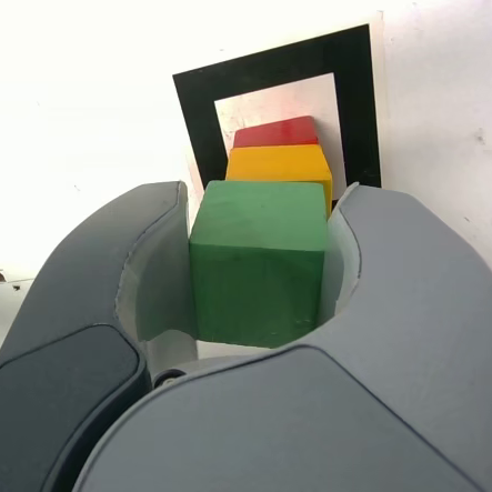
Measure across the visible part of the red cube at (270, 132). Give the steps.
Actual span ≈ 4.2 cm
Edges: (235, 135), (315, 129)
Span in pixels = √((315 - 235)² + (135 - 129)²) = 80 px
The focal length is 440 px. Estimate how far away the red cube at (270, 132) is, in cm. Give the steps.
Distance from the camera = focal length × actual span / span in pixels = 440 × 4.2 / 80 = 23.1 cm
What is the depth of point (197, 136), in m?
0.24
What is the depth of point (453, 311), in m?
0.07
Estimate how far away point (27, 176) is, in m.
0.27
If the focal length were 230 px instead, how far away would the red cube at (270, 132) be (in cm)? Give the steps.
Distance from the camera = focal length × actual span / span in pixels = 230 × 4.2 / 80 = 12.1 cm
